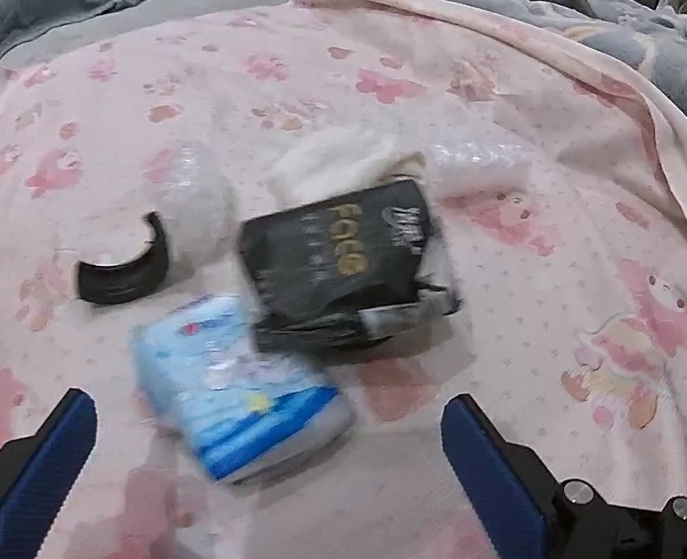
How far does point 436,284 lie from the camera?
0.144 meters

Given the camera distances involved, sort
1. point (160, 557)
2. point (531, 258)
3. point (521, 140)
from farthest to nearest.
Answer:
point (521, 140)
point (531, 258)
point (160, 557)

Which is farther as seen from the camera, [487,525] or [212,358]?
[212,358]

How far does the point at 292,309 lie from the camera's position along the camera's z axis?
0.141 metres

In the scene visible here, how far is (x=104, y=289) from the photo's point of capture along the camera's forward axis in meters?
0.176

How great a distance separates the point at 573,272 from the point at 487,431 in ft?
0.476

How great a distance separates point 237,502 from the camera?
0.414 feet

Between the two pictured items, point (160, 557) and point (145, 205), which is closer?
point (160, 557)

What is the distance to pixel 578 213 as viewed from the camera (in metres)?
0.236

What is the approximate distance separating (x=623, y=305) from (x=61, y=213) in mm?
320

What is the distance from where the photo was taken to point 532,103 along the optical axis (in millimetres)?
302

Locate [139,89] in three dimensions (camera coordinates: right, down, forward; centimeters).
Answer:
(-18.3, -17.7, 35.1)

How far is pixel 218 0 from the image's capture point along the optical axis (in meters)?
0.667

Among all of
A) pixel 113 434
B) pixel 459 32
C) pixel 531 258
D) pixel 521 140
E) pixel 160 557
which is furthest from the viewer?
pixel 459 32

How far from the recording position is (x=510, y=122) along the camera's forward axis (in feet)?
0.999

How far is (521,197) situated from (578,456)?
0.155m

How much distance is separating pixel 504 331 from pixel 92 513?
17.5 cm

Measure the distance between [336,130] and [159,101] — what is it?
0.202 metres

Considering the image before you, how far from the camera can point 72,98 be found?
1.153 ft

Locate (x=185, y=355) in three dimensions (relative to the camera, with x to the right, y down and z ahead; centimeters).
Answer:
(-5.4, 2.7, 14.6)

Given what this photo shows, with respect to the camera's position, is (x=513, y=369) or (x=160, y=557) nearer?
(x=160, y=557)

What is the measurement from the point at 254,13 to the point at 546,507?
2.146 ft

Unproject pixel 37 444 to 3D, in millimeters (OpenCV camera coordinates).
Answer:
(-63, 36, 73)
